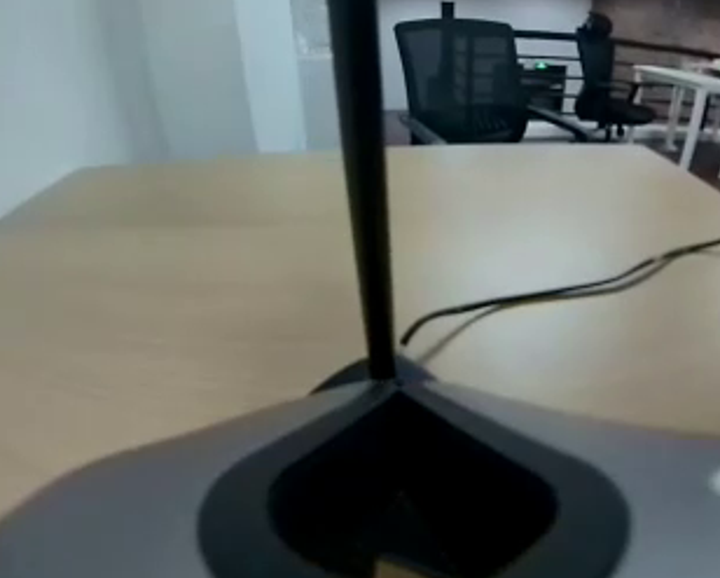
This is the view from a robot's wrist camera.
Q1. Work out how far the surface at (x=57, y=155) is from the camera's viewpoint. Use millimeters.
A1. Measured from the camera, the surface at (x=57, y=155) is 429 mm away.

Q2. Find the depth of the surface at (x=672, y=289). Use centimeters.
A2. The surface at (x=672, y=289) lies at roughly 20.6 cm from the camera.

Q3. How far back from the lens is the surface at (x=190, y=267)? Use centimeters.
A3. The range from the camera to the surface at (x=190, y=267) is 25.4 cm.

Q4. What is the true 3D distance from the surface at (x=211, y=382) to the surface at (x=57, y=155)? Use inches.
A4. In the real scene, the surface at (x=211, y=382) and the surface at (x=57, y=155) are separated by 20.9 in, point to point.

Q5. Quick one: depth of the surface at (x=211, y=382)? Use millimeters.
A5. The depth of the surface at (x=211, y=382) is 176 mm.

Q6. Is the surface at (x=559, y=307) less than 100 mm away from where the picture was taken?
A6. No.

